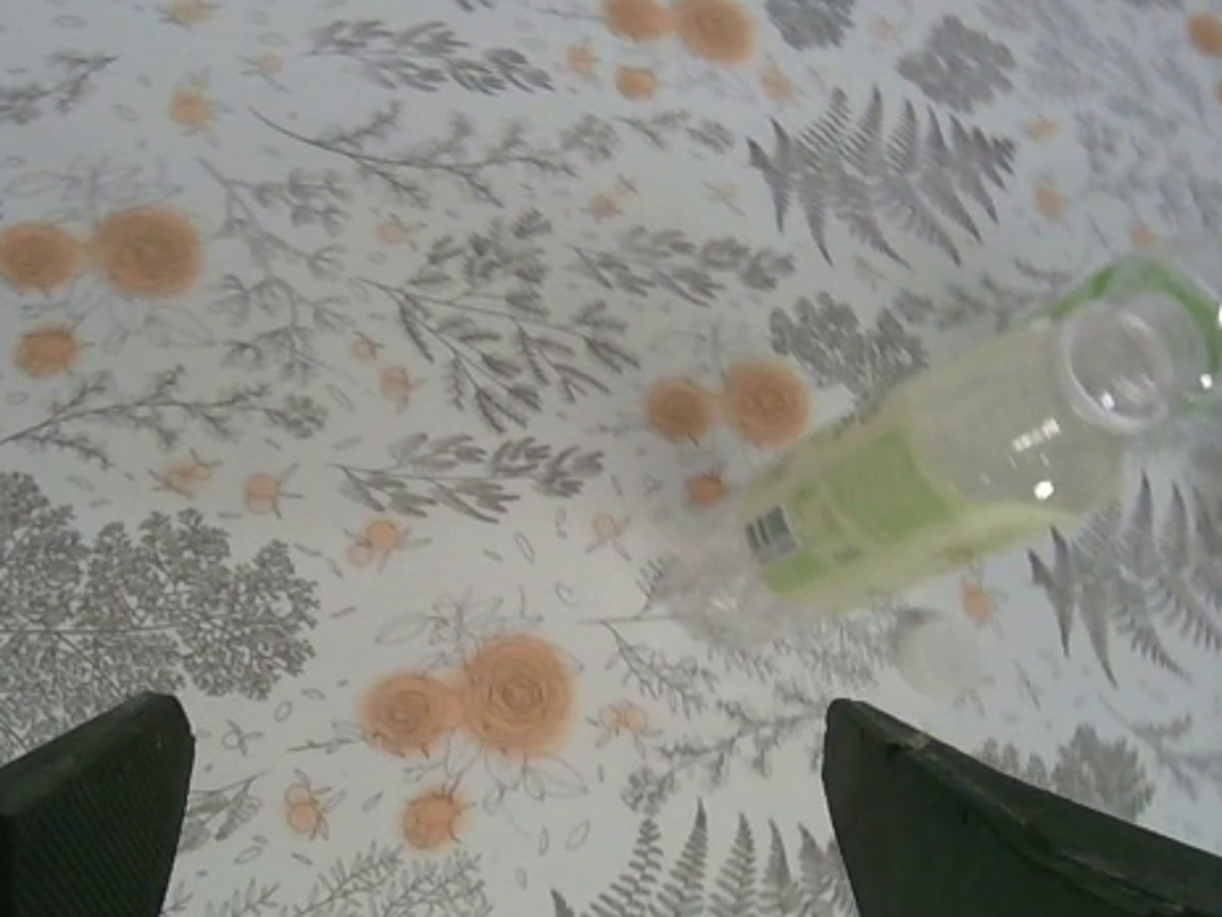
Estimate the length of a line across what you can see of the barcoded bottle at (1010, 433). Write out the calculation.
Physical span: about 4.9 cm
Endpoints: (965, 354), (1060, 521)
Span in pixels = sqrt((1060 - 965)^2 + (521 - 354)^2) = 192 px
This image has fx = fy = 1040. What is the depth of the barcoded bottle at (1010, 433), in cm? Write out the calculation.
Depth = focal length * physical span / span in pixels = 1040 * 4.9 / 192 = 26.5 cm
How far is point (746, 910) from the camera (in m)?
0.392
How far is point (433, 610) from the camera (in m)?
0.390
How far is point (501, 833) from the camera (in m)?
0.376
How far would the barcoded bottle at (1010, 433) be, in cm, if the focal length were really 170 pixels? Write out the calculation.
Depth = focal length * physical span / span in pixels = 170 * 4.9 / 192 = 4.3 cm
